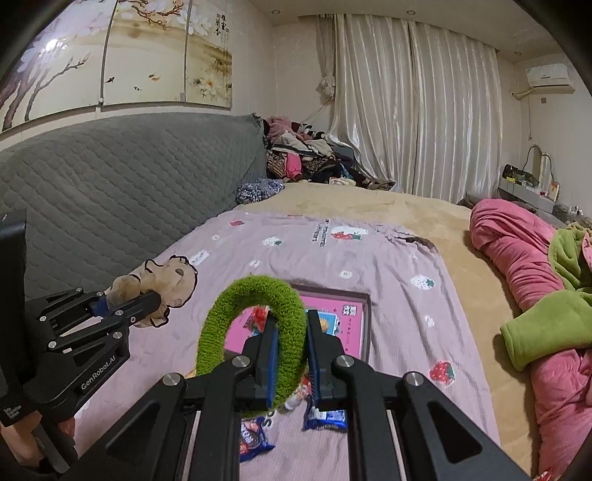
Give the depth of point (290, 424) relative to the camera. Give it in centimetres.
28.7 centimetres.

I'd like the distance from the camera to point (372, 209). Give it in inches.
45.4 inches.

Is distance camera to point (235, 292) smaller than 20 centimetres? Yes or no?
Yes.

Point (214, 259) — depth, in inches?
28.4 inches.

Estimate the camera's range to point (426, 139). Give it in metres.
2.022 metres.

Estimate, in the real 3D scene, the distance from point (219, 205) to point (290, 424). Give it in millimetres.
1154 millimetres.

